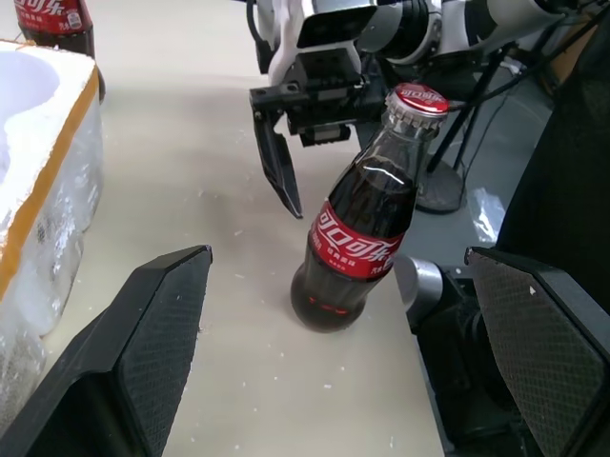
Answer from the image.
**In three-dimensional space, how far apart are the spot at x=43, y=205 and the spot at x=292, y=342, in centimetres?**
17.1 cm.

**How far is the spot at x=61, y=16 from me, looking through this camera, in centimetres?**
30.9 cm.

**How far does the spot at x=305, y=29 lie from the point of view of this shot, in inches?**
8.5 in.

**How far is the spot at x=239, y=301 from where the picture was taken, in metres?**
0.273 m.

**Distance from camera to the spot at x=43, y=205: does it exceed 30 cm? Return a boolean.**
False

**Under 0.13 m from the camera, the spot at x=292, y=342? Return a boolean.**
False

